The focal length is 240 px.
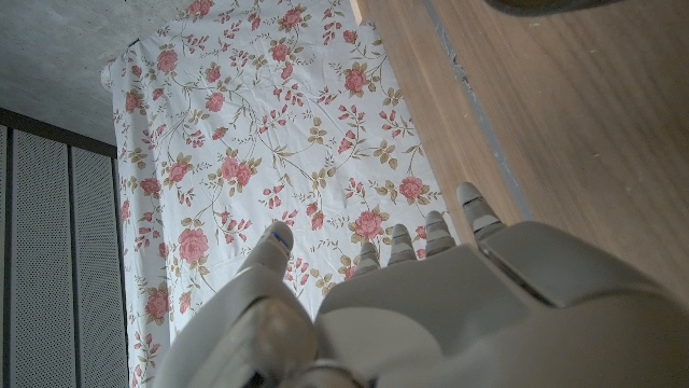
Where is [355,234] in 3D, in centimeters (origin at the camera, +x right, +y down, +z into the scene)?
(2.3, 5.7, 51.0)

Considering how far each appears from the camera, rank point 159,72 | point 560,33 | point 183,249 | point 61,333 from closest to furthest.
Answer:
point 560,33 → point 183,249 → point 159,72 → point 61,333

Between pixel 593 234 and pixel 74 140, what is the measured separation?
173.0 centimetres

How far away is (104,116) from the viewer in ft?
3.600

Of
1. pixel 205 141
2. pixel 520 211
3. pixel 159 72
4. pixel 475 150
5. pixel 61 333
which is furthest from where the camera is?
pixel 61 333

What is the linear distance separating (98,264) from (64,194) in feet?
1.015

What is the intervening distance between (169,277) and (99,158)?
106.2 cm

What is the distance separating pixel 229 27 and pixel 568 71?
865 mm

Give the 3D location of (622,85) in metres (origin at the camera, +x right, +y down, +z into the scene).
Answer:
(0.138, -0.055, 0.119)

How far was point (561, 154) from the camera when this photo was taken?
6.70 inches

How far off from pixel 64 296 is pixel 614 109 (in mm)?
1555

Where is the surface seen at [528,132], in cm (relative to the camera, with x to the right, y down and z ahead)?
(14.9, -5.5, 19.5)

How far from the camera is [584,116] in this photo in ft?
0.472

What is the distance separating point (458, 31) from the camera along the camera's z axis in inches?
9.75

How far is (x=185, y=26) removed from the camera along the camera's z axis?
0.765m

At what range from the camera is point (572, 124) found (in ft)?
0.504

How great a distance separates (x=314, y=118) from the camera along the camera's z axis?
59.0 cm

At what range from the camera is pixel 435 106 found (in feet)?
1.238

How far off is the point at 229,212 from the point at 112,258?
1027 mm

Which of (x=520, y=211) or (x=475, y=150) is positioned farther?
(x=475, y=150)

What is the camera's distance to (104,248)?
3.696 ft

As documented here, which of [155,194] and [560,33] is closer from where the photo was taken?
[560,33]

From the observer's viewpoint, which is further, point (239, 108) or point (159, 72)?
point (159, 72)
